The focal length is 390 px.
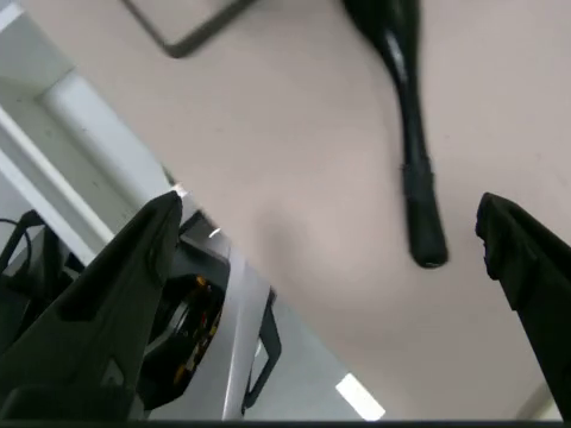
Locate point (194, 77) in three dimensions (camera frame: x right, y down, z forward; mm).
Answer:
(-46, -69, 196)

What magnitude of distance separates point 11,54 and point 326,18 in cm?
52.6

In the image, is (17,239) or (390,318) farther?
(17,239)

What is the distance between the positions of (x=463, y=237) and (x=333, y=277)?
0.071m

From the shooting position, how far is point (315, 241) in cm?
19.5

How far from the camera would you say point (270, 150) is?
19.5 centimetres

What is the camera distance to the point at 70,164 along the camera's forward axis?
0.548 meters

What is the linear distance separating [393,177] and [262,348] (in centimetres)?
67.4

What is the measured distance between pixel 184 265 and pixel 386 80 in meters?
0.670

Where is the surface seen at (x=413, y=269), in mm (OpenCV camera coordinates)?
(66, 28, 195)

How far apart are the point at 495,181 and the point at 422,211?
0.047m

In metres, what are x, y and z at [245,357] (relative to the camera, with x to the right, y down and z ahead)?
(-0.078, 0.283, 0.767)

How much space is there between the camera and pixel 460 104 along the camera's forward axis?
0.195 metres

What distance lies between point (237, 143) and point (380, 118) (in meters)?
0.074

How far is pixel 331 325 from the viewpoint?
19.5 centimetres

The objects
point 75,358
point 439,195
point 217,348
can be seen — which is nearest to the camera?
point 75,358

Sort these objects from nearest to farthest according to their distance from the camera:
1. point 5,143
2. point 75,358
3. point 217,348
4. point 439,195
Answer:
point 75,358 → point 439,195 → point 5,143 → point 217,348

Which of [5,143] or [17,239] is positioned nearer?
[5,143]

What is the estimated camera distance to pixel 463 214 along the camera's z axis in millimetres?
195

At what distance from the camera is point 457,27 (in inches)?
7.68

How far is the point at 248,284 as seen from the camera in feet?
2.482

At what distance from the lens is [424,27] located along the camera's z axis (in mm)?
195
